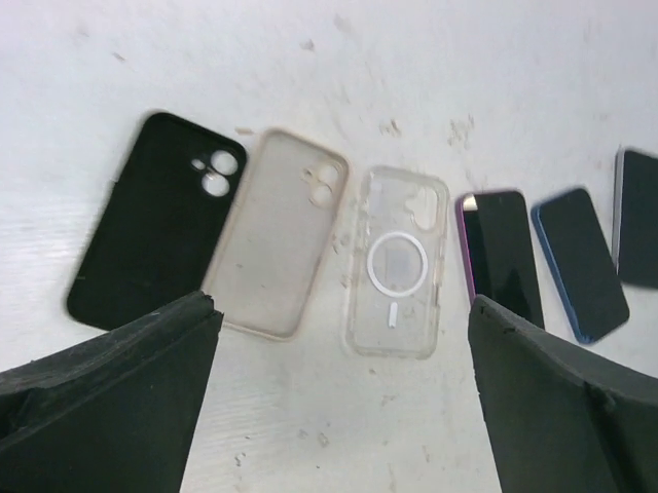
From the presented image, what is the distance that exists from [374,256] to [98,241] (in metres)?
0.199

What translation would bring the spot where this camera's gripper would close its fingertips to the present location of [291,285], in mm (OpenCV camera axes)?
(-31, 10, 189)

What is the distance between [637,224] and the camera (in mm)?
444

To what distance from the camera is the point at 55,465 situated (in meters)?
0.073

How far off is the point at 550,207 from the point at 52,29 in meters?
0.424

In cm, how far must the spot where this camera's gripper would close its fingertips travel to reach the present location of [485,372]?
5.1

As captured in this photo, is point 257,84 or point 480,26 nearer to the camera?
point 257,84

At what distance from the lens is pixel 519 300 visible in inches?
15.43

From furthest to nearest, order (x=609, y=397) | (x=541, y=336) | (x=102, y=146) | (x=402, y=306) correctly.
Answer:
(x=402, y=306) > (x=102, y=146) > (x=541, y=336) > (x=609, y=397)

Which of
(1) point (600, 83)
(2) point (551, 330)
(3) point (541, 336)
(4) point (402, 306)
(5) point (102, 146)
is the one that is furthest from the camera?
(1) point (600, 83)

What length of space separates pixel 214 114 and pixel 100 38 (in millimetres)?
89

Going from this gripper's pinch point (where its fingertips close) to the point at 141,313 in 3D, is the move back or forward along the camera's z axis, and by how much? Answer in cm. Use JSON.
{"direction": "forward", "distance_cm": 15.5}

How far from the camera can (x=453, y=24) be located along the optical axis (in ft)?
1.341

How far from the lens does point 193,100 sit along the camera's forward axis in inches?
13.04

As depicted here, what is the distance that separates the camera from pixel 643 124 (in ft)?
1.552

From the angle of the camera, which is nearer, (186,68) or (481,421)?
(186,68)

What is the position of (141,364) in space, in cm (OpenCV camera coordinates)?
(-4.1, 2.6, 10.1)

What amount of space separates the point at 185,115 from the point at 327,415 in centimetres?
24.6

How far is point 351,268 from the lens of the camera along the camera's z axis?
35.4cm

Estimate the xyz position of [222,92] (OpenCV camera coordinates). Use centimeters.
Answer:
(-7.9, -11.5, 33.8)

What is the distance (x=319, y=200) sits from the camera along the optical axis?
35.2 centimetres

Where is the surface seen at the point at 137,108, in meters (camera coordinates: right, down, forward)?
(-0.134, -0.097, 0.319)

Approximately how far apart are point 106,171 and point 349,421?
0.252 metres

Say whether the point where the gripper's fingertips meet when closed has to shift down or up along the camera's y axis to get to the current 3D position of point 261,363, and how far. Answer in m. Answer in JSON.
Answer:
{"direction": "down", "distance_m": 0.066}

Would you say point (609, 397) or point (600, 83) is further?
point (600, 83)

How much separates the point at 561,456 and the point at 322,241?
0.279 m

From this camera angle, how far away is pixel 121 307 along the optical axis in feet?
0.988
